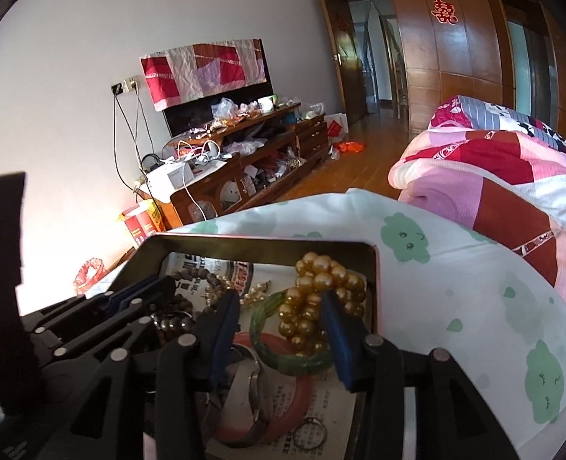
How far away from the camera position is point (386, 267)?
0.177 m

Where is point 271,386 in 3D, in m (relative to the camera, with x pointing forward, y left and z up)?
(0.122, 0.006, -0.096)

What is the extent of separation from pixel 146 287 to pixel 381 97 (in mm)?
4471

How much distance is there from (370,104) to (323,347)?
410.6 cm

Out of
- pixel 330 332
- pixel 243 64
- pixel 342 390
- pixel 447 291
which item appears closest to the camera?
pixel 330 332

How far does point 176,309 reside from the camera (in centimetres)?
15.7

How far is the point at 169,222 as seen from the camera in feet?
3.803

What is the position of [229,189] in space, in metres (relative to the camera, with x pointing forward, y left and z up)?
(1.234, 0.285, 0.220)

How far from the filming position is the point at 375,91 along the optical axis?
3284 millimetres

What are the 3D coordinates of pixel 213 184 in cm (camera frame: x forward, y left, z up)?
(110.0, 34.0, 22.2)

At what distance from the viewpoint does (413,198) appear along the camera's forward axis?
1.336ft

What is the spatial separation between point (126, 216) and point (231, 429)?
1.306m

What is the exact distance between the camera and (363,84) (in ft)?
9.674

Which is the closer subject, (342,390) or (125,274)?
(342,390)

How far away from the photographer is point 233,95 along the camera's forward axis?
1364mm

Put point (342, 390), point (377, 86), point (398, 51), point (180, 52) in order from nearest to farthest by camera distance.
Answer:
point (342, 390)
point (180, 52)
point (398, 51)
point (377, 86)

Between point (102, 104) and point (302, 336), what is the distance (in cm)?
147.2

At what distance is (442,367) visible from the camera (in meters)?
0.054

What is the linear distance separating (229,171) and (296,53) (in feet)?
5.360

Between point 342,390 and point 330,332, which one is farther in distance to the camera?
point 342,390

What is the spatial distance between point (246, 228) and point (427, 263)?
0.602 ft

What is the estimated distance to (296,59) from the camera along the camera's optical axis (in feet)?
6.061

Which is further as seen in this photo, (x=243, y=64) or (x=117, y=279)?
(x=243, y=64)
